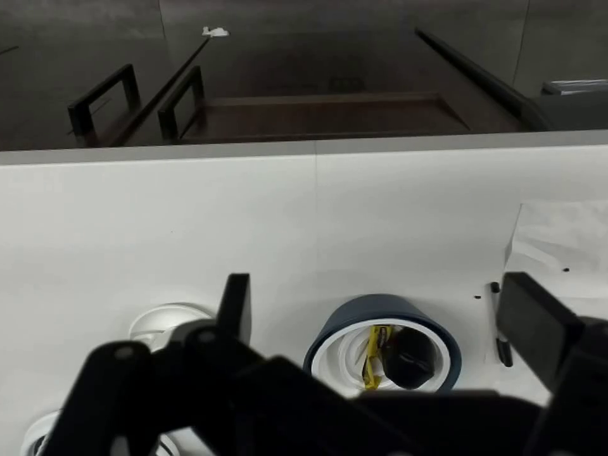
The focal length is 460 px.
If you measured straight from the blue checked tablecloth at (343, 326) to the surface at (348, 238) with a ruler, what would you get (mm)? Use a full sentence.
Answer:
I can't tell, because I don't see any blue checked tablecloth.
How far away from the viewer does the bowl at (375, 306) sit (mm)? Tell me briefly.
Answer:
The bowl at (375, 306) sits 496 mm from the camera.
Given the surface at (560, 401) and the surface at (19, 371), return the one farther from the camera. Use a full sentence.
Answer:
When the surface at (560, 401) and the surface at (19, 371) are compared by camera distance, the farther is the surface at (19, 371).
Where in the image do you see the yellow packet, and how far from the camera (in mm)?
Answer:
(372, 360), 549 mm
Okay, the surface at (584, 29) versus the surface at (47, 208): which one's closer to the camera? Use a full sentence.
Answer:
In the comparison between the surface at (584, 29) and the surface at (47, 208), the closer to the camera is the surface at (47, 208).
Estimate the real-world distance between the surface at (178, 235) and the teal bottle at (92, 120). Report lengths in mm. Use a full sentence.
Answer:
I can't answer that: there isn't a teal bottle in the photo.
